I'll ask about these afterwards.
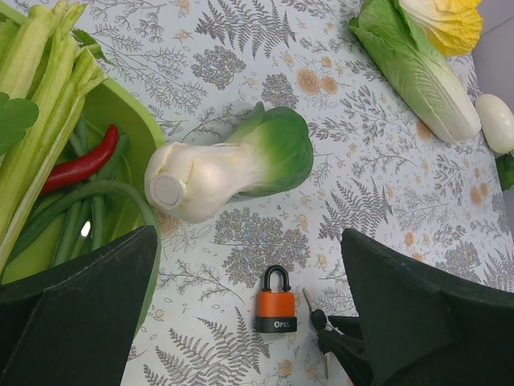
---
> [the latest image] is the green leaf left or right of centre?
Left.
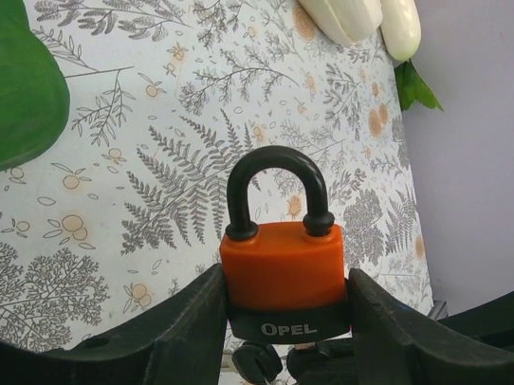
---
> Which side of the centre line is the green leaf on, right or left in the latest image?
Right.
